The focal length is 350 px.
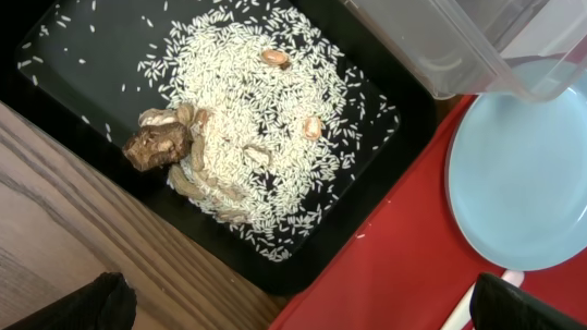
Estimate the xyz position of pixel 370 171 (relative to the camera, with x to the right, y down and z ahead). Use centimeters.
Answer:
(6.4, 0.5, 29.0)

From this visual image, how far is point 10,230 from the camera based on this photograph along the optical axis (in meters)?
0.259

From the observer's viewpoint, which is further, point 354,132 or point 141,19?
point 354,132

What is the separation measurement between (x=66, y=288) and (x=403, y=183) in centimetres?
27.9

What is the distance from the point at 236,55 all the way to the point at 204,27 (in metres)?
0.029

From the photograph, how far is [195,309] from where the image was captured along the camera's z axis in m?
0.289

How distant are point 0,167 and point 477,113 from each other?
0.370 meters

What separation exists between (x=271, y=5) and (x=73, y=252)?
237 mm

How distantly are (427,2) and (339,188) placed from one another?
15.3 cm

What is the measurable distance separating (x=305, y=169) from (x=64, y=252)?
0.192 metres

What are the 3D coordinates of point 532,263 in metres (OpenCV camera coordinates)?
(0.223, 0.092, 0.320)

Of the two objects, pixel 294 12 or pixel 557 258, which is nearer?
pixel 294 12

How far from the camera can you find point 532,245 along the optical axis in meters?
0.326

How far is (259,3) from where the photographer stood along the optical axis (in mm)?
262

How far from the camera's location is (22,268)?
0.865ft

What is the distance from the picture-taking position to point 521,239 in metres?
0.325

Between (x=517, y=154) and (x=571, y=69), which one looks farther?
(x=517, y=154)

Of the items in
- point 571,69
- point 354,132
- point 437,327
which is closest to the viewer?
point 571,69

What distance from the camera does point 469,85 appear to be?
23.9cm

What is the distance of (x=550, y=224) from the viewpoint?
0.328 m

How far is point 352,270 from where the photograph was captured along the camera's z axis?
0.994 ft

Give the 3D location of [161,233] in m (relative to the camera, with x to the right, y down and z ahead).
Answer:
(-0.102, 0.053, 0.276)

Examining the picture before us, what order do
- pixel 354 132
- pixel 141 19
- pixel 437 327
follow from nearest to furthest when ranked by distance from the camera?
1. pixel 141 19
2. pixel 354 132
3. pixel 437 327
